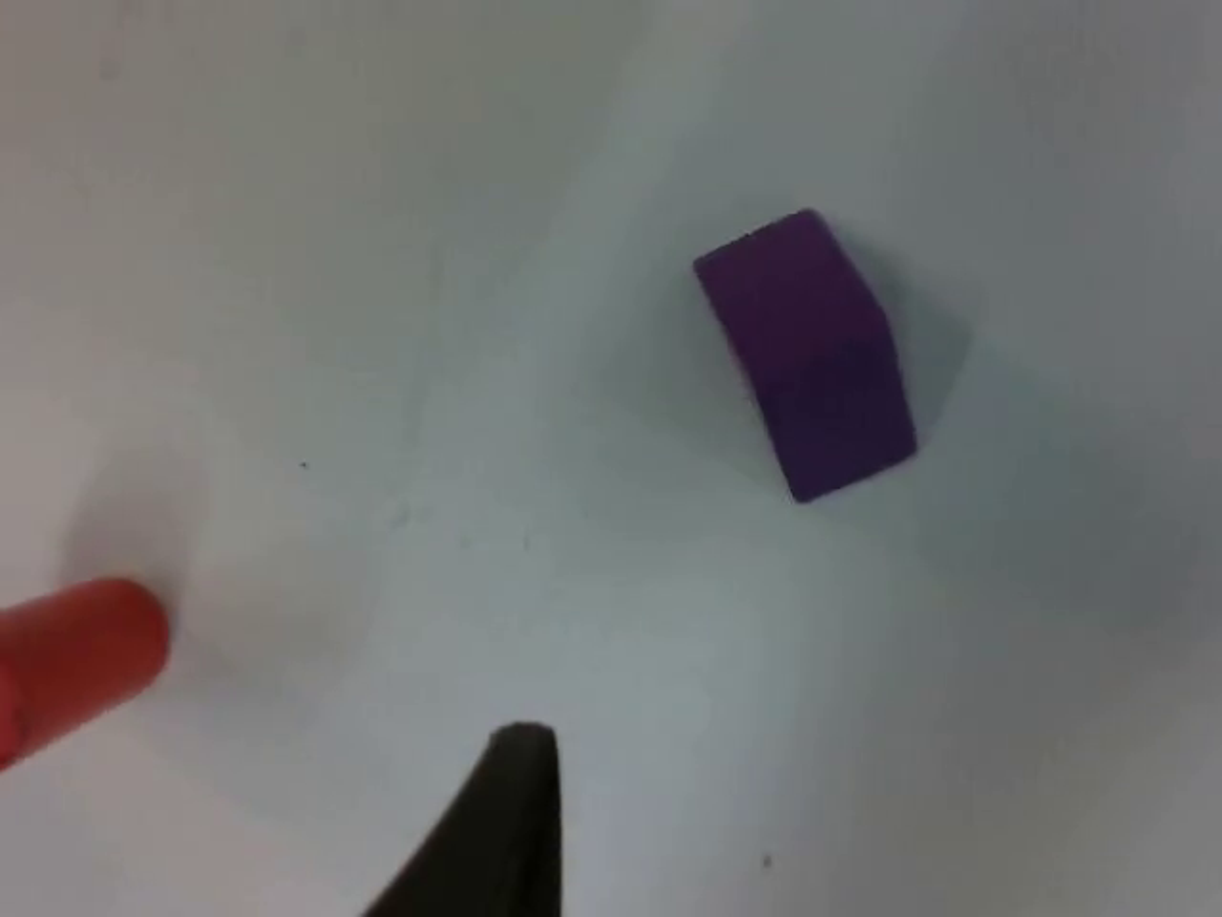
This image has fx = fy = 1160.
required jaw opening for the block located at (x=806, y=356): 29 millimetres
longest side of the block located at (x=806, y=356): 59 millimetres
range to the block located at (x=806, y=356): 224 millimetres
